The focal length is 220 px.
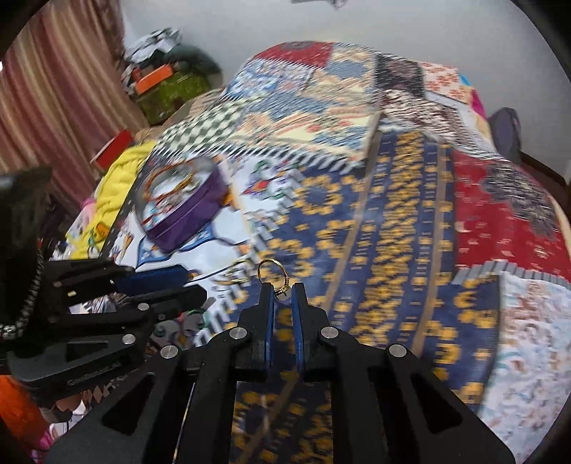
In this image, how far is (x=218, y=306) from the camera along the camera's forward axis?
148 millimetres

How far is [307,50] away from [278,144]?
56.1cm

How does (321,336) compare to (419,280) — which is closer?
(321,336)

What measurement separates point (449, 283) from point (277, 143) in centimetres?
19.5

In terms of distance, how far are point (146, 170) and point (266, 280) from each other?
0.268 m

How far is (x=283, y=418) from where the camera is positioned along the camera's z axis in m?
0.094

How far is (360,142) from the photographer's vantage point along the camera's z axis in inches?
7.19

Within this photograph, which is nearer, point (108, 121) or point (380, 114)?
point (380, 114)

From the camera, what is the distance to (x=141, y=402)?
0.149ft

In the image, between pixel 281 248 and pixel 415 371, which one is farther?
pixel 281 248

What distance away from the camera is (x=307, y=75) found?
1.564 feet

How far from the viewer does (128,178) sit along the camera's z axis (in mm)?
425

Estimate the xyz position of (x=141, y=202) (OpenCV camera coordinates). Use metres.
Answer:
(-0.142, -0.035, 0.196)

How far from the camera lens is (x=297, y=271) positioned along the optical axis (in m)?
0.153

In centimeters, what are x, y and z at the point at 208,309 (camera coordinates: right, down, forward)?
(-5.0, 5.3, 14.7)

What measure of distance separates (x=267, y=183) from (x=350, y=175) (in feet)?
0.259

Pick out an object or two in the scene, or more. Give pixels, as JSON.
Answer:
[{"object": "gold ring", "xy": [273, 273]}, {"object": "striped curtain", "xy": [61, 93]}]

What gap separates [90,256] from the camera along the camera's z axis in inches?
13.88
